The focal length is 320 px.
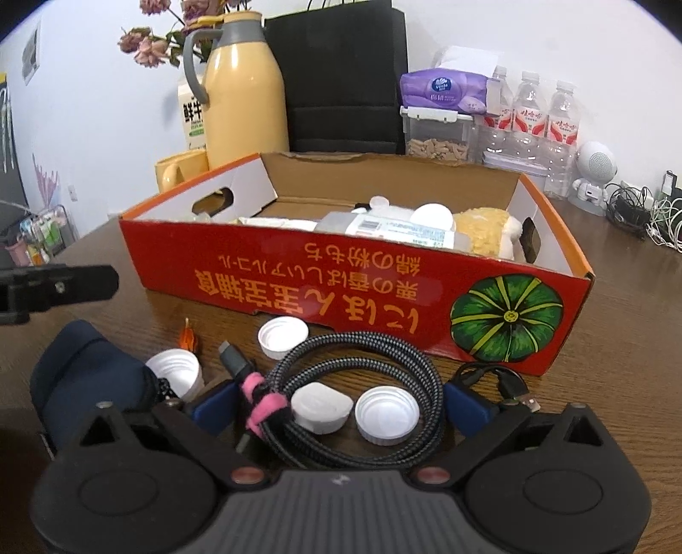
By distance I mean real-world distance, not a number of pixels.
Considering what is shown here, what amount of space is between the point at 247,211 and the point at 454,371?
29.8 cm

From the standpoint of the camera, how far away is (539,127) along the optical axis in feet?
1.301

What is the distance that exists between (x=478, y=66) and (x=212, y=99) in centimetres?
41.3

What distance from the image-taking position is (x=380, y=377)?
0.528ft

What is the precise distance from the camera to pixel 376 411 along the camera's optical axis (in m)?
0.141

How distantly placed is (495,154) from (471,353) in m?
0.411

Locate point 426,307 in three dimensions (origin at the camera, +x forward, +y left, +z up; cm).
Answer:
(15.8, -4.3, 0.1)

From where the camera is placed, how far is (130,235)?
0.211m

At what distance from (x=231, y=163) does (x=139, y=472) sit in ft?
1.175

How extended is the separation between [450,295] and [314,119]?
48.4cm

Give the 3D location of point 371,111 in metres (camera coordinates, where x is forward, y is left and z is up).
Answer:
(0.444, -0.048, 0.320)

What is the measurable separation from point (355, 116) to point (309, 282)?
420 mm

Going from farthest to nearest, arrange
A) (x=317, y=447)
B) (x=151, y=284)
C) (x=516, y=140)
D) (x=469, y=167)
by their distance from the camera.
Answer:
(x=516, y=140) > (x=469, y=167) > (x=151, y=284) > (x=317, y=447)

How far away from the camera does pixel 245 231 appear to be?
0.167m

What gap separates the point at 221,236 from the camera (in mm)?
175

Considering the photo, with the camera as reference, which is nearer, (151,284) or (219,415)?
(219,415)

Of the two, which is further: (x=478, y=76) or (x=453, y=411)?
(x=478, y=76)

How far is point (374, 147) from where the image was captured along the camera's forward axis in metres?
0.478

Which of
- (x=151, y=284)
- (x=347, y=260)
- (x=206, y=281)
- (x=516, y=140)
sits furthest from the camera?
(x=516, y=140)

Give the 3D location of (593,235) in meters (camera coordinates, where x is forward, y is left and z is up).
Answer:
(0.336, -0.355, 0.102)

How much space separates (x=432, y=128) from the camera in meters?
0.410

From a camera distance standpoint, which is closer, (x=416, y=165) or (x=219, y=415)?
(x=219, y=415)

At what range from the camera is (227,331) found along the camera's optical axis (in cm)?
20.4
